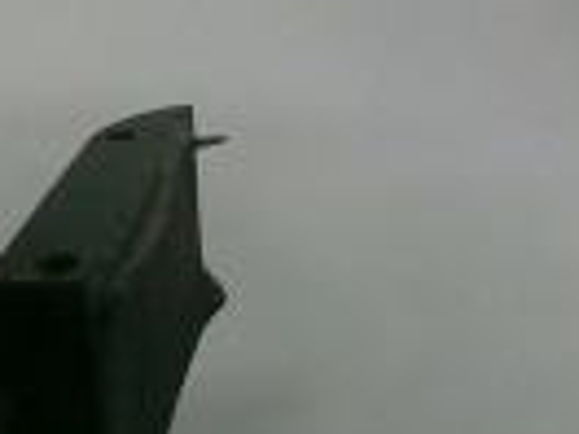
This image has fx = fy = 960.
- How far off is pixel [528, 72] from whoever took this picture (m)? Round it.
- 0.18m.
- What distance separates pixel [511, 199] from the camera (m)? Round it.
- 0.16m.
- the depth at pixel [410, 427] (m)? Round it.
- 0.13m.
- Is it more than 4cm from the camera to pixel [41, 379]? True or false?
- True.
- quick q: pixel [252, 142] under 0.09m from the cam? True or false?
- False.
